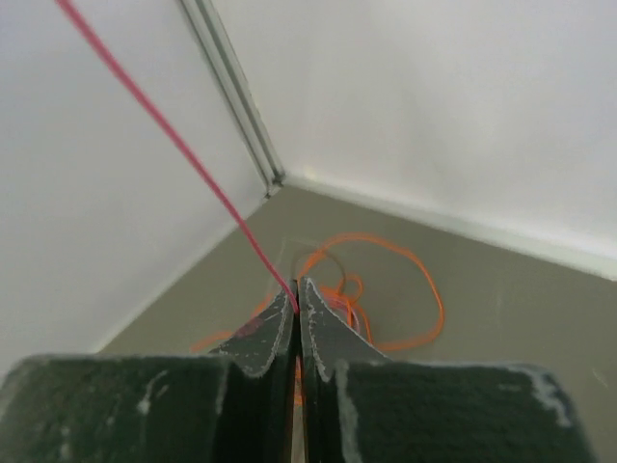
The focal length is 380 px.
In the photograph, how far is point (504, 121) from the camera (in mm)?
325

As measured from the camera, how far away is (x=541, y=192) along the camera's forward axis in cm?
34.5

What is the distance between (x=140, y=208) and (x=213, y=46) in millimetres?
237

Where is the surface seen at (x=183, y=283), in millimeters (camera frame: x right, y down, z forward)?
(-159, 62, 482)

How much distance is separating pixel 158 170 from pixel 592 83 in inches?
18.66

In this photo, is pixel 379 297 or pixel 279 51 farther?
pixel 279 51

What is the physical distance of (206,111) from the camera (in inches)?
21.00

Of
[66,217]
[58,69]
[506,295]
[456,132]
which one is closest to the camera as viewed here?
[506,295]

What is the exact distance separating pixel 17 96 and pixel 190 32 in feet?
0.702

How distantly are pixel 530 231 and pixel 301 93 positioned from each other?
0.307 metres

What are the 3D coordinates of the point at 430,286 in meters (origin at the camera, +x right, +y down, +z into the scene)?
(0.117, 0.050, 0.361)

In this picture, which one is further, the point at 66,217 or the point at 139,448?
the point at 66,217

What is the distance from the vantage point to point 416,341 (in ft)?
1.060

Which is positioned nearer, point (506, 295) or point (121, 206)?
point (506, 295)

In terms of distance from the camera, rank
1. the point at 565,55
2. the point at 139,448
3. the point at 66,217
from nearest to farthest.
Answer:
the point at 139,448 < the point at 565,55 < the point at 66,217

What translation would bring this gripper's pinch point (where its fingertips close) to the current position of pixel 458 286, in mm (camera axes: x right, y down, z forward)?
(143, 28, 201)

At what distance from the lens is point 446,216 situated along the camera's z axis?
428 mm

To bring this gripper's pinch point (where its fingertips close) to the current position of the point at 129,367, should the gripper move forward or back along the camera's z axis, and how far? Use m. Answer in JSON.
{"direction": "back", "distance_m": 0.116}

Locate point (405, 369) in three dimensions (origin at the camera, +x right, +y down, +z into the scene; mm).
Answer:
(9, 12, 33)

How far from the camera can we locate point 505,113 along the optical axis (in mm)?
320

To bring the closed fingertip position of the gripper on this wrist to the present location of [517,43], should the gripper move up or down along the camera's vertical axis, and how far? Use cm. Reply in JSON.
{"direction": "up", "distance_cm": 16.3}

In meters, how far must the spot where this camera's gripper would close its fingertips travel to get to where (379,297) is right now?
0.236

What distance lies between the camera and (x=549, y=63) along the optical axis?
27.4 cm

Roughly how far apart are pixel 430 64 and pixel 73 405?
37.0cm

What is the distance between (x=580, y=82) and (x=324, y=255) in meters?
0.279

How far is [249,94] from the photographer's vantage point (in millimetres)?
546

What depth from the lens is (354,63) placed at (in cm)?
39.0
